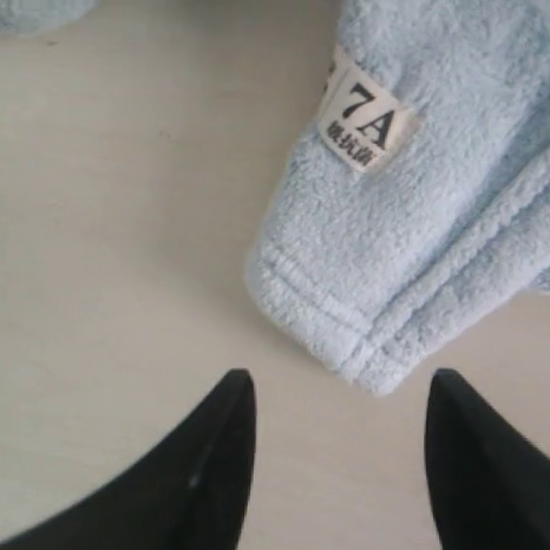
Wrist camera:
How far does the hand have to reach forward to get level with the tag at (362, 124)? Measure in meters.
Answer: 0.052
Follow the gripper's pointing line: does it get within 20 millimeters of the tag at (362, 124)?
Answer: no
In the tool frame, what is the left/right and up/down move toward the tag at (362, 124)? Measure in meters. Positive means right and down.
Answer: 0.006, -0.052
